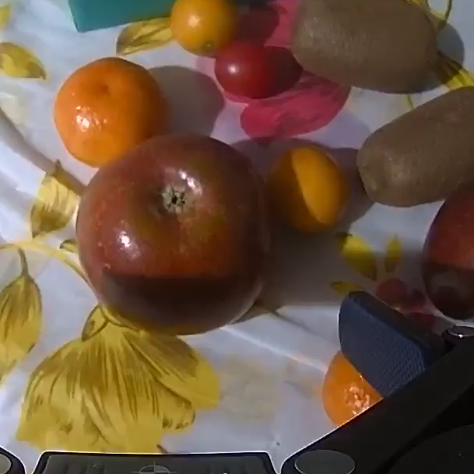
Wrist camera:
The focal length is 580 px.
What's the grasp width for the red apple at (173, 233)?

0.062 m.

